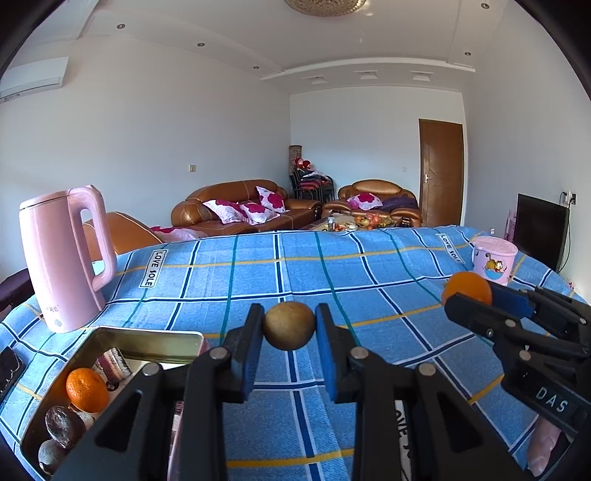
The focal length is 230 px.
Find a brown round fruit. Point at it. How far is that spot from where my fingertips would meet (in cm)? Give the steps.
Where the fingertips would meet: pixel (288, 312), depth ≈ 13.1 cm
Brown round fruit: pixel (290, 323), depth ≈ 10.4 cm
Forward = object depth − fingertip depth = 10.4 − 13.1 = -2.7 cm
Right of the fingertips ≈ 0.1 cm
Down from the fingertips ≈ -0.1 cm
Distance = √(forward² + right² + down²) = √((-2.7)² + 0.1² + (-0.1)²) = 2.7 cm
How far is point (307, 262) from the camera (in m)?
0.385
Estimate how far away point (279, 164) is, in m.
4.071
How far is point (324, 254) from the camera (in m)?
0.403
